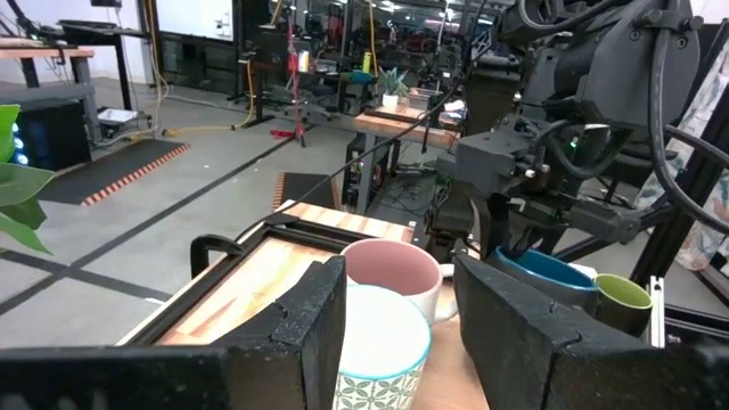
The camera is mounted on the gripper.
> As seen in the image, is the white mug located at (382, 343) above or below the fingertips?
below
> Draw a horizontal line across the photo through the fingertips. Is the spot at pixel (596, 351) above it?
no
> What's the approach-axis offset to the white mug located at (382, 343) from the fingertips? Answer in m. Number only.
0.093
